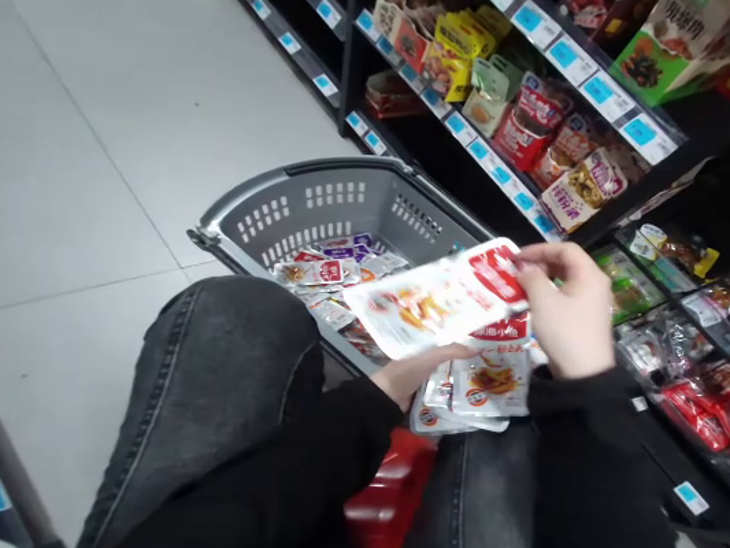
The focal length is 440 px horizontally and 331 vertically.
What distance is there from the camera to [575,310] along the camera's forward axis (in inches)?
9.37

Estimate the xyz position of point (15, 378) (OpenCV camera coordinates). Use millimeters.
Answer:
(-581, 249, 978)

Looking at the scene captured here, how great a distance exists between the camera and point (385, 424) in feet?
1.115

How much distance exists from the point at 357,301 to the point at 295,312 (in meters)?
0.157

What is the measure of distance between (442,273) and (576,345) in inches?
4.38

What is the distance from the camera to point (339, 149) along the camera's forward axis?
1.373 m

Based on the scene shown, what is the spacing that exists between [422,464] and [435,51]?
827 millimetres

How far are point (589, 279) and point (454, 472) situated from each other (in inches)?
10.16

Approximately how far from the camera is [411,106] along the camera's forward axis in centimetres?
116.5

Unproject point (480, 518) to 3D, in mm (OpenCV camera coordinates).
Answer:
(85, 253, 317)

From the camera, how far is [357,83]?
1121 mm

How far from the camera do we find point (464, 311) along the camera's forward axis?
280 millimetres

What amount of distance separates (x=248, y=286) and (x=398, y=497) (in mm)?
312

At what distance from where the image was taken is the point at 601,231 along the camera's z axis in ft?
2.131

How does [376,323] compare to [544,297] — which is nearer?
[544,297]

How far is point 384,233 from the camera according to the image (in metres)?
0.979

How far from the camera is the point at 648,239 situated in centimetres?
66.2

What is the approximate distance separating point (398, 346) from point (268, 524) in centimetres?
16.1

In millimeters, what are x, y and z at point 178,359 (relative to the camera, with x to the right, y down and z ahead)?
(-132, 86, 382)
